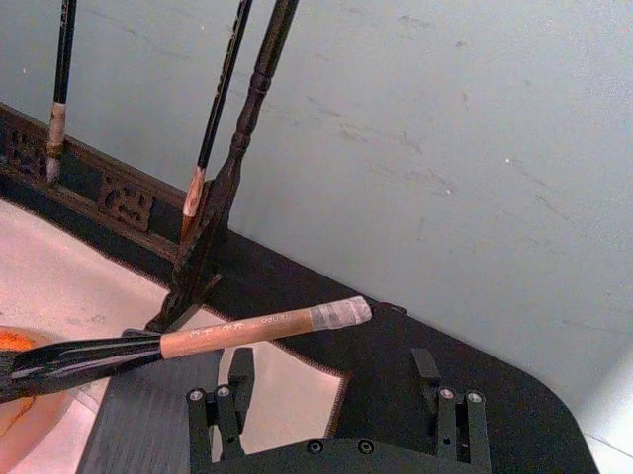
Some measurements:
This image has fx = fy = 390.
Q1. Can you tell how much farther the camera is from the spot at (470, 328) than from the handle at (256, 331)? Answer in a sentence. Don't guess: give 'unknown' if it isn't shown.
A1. Taking the handle at (256, 331) as the reference, the spot at (470, 328) is farther away by 29 cm.

